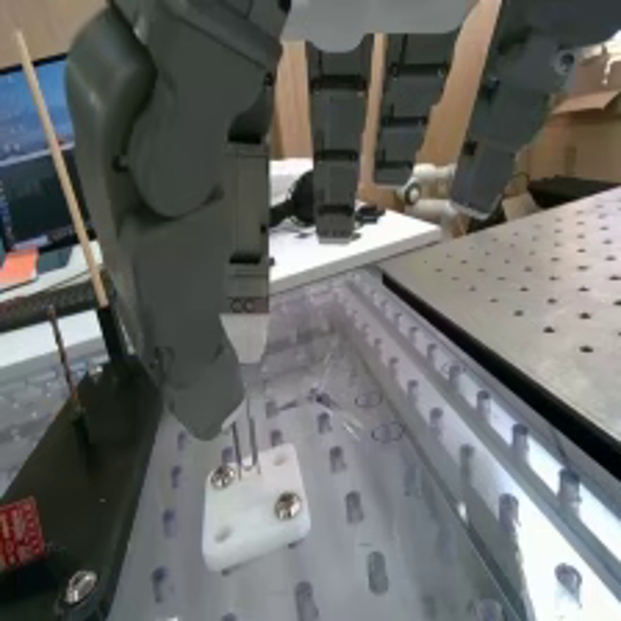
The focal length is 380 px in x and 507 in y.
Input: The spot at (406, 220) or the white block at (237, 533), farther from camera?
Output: That's the spot at (406, 220).
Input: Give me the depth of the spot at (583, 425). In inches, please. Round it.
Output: 6 in or so.
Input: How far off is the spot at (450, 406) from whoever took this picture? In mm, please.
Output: 187 mm, roughly.
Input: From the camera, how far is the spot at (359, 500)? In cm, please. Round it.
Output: Looks like 15 cm.
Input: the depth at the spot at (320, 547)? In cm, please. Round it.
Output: About 14 cm.
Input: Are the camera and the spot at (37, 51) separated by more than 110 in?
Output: no
